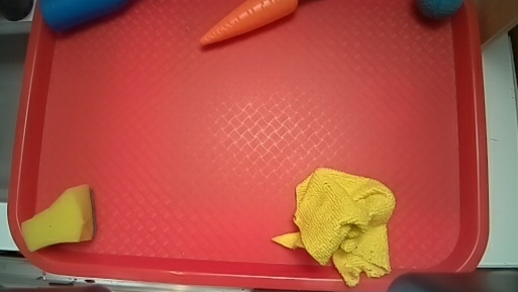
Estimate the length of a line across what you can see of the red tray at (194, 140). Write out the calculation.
Actual size ≈ 43.6 cm
Edge pixels: (21, 108), (484, 128)
Size in pixels = √((484 − 21)² + (128 − 108)²) = 463 px
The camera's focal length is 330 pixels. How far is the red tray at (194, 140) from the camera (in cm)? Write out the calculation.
Distance from the camera = focal length × actual size ÷ size in pixels = 330 × 43.6 ÷ 463 = 31.1 cm
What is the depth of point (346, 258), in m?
0.28
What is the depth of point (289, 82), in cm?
31.8
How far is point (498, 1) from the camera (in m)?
0.27
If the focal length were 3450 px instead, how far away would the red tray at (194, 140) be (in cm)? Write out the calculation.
Distance from the camera = focal length × actual size ÷ size in pixels = 3450 × 43.6 ÷ 463 = 324.9 cm
